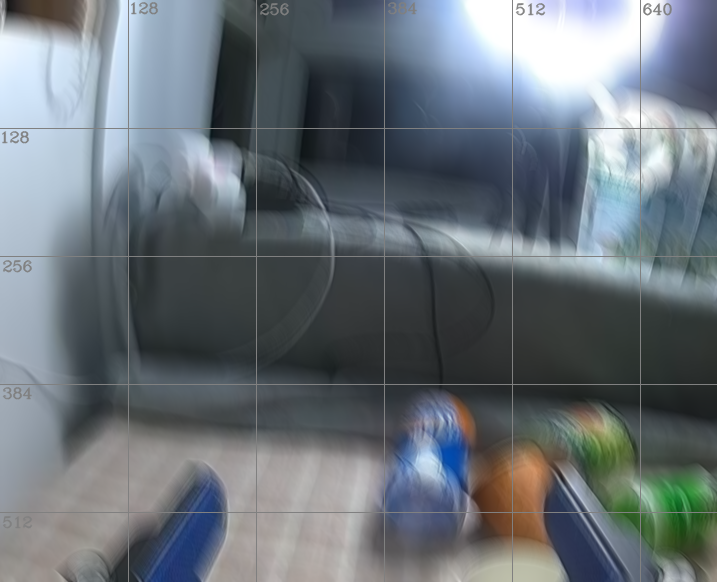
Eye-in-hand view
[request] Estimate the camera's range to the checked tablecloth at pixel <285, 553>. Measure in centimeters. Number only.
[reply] 30.2
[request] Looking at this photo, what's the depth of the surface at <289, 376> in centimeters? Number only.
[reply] 46.6
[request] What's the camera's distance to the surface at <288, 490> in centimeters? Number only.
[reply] 37.0
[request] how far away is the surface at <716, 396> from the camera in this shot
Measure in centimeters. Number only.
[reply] 44.5
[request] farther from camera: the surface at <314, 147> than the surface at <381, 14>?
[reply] yes
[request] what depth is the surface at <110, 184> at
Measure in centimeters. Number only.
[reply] 47.5
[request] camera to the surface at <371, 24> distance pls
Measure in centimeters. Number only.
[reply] 105.8
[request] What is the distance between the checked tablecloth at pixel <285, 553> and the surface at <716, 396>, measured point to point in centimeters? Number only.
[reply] 52.3
